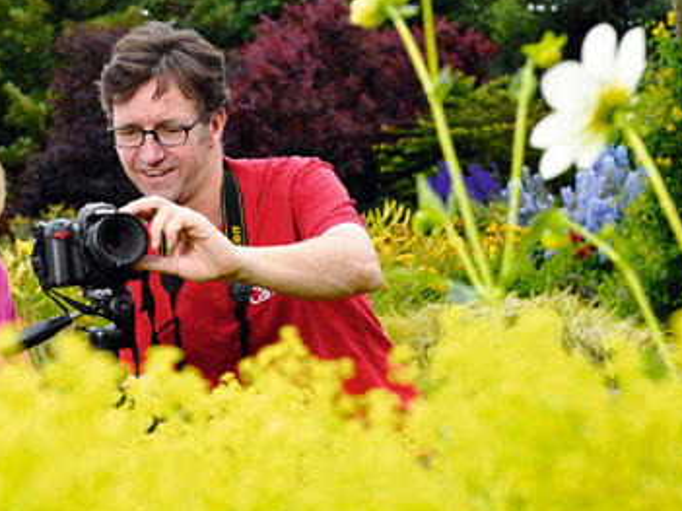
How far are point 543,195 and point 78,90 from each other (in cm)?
657

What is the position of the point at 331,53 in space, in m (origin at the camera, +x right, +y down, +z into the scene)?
(-0.14, -2.86, 13.15)

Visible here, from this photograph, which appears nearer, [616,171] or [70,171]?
[616,171]

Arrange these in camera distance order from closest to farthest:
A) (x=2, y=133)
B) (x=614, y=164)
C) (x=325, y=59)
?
(x=614, y=164)
(x=325, y=59)
(x=2, y=133)

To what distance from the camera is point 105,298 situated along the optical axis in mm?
2135

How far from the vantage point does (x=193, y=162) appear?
8.74ft

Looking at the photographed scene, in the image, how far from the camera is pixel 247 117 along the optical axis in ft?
37.6

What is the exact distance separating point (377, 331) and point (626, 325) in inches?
121

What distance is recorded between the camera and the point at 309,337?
260 centimetres

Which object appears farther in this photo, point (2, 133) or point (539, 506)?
point (2, 133)

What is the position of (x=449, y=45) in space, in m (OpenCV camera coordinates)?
(1.71, -3.31, 14.69)

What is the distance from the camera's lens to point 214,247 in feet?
6.46

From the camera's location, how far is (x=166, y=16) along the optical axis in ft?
58.1

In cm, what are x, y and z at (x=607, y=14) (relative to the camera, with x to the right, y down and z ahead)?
(589, -534, 2077)

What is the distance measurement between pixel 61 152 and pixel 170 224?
32.4ft

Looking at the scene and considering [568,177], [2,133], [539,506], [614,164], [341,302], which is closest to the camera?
[539,506]

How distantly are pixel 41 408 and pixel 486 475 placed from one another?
1.38 feet

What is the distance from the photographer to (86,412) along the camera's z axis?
2.68 ft

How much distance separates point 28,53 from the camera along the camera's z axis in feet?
55.0

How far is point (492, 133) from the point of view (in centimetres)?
1378

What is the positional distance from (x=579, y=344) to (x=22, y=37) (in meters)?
13.7

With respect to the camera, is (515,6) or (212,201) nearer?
(212,201)

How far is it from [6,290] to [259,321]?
77 cm
